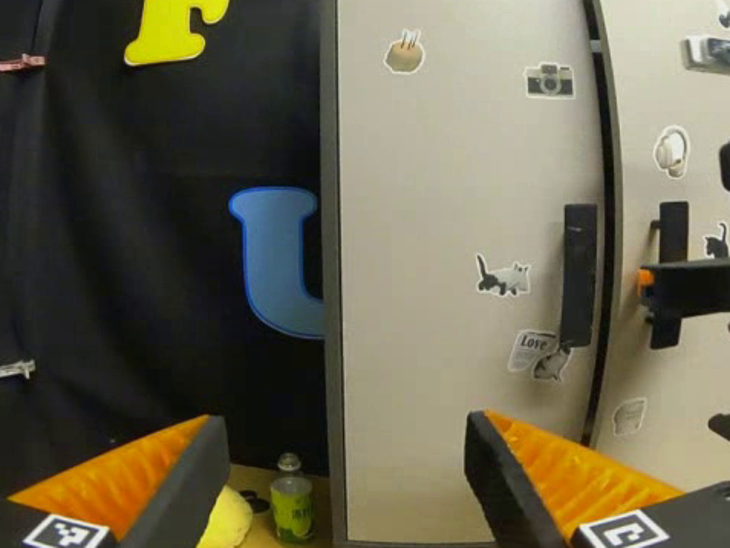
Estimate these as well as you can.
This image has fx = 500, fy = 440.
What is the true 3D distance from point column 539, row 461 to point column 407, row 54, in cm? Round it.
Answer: 42
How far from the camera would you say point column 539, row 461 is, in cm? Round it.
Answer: 12
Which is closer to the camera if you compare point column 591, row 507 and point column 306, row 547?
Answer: point column 591, row 507
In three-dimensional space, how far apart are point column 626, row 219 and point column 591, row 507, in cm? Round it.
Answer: 40
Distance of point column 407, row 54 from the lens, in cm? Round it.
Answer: 42
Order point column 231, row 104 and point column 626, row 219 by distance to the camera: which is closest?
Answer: point column 626, row 219
